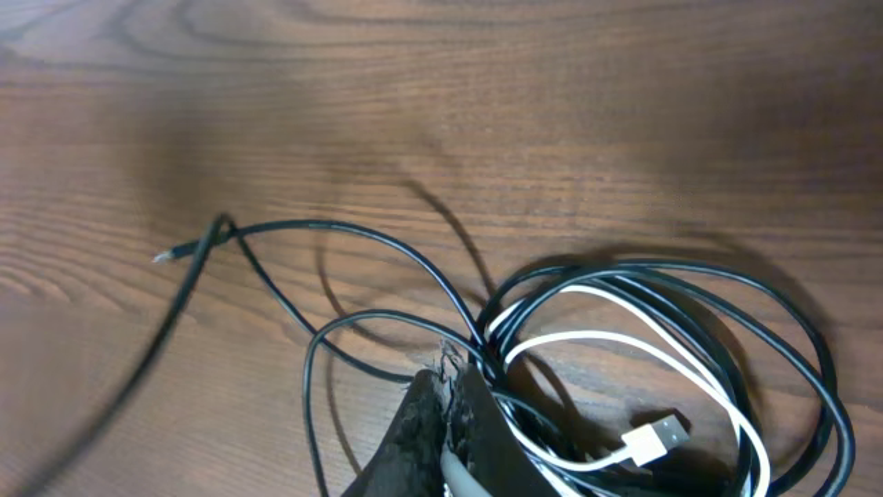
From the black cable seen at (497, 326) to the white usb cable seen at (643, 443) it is 8.5 centimeters.
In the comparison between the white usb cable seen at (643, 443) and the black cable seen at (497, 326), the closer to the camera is the white usb cable.
